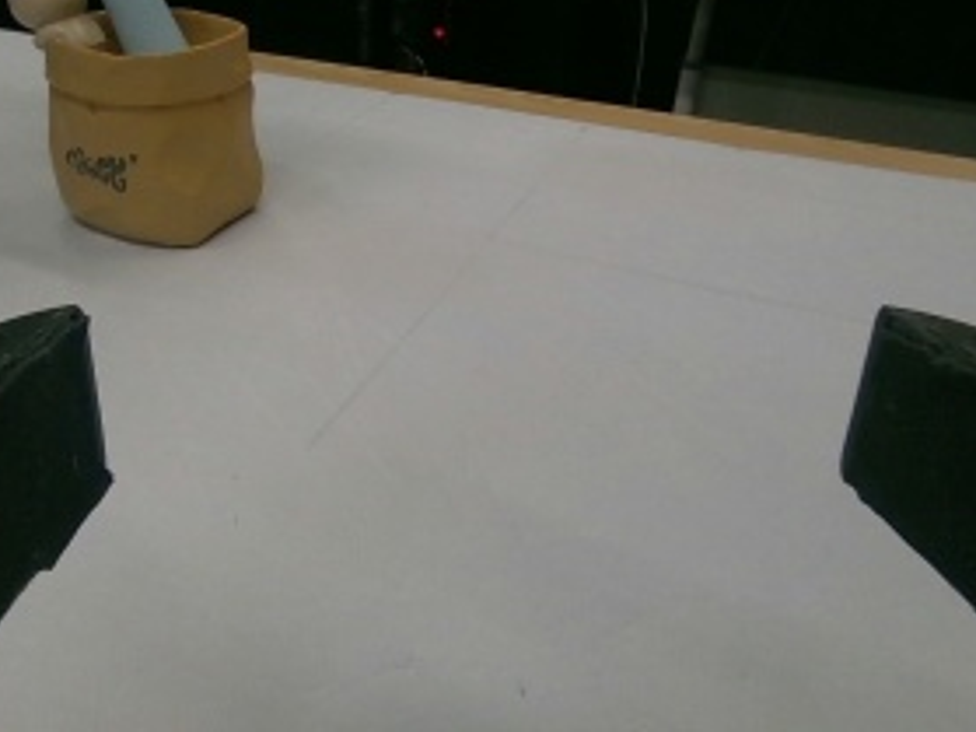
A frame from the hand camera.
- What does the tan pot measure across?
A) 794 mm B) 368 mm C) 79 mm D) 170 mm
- C
